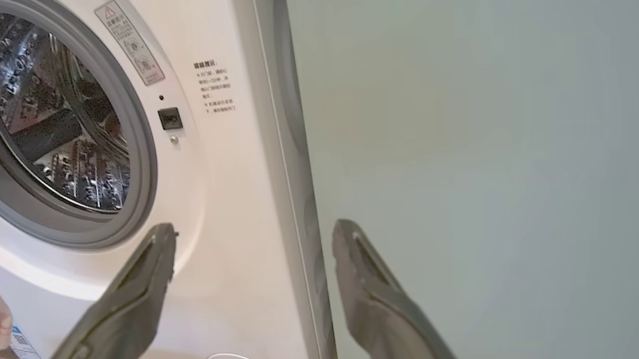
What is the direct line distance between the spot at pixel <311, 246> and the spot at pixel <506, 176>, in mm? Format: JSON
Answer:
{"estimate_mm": 200}
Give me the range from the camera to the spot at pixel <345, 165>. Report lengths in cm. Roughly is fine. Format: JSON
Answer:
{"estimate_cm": 37}
